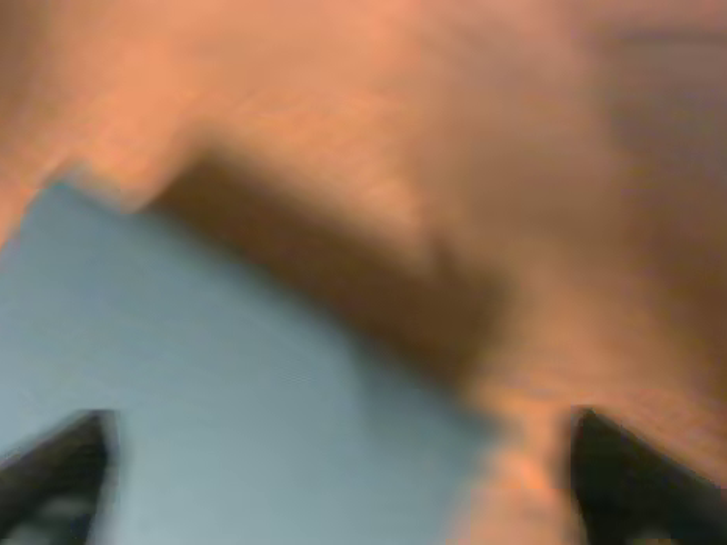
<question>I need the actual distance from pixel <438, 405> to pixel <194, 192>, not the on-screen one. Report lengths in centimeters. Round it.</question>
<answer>18</answer>
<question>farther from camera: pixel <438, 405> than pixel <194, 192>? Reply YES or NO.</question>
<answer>NO</answer>
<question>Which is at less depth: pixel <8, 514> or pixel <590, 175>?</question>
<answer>pixel <8, 514></answer>
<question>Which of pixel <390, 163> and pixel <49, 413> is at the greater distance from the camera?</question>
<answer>pixel <390, 163></answer>
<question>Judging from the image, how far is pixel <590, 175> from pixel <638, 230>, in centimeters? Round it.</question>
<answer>4</answer>
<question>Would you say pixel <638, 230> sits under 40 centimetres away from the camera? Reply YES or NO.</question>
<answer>YES</answer>
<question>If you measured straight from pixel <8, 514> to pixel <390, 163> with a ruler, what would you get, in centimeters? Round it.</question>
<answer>25</answer>
